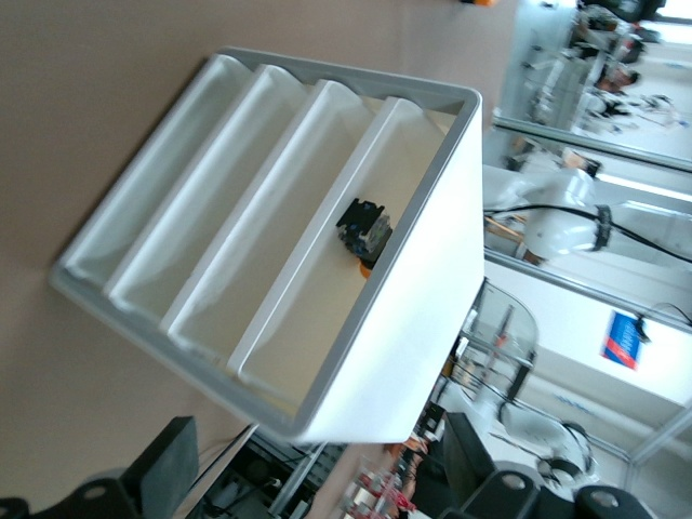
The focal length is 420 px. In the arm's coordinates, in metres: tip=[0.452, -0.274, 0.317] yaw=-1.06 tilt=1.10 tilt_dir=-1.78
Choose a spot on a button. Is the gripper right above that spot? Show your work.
Button: at (364, 233)
Spot straight below the gripper: left of the image
Offset right in the image ~ 0.164 m
Offset up in the image ~ -0.044 m
Image right, in the arm's axes = (cos(yaw), sin(yaw)) = (cos(-1.06), sin(-1.06)) = (0.489, -0.872)
Image up, in the arm's axes = (-sin(yaw), cos(yaw)) = (0.872, 0.489)
Move = offset right * image right + offset up * image up = 0.164 * (0.489, -0.872) + (-0.044) * (0.872, 0.489) = (0.042, -0.165) m
New position = tip + move = (0.452, -0.274) + (0.042, -0.165) = (0.494, -0.439) m
Length of the move = sqrt(0.042**2 + (-0.165)**2) = 0.170 m
Lined up (within 0.02 m)? 0.170 >= 0.02, so no
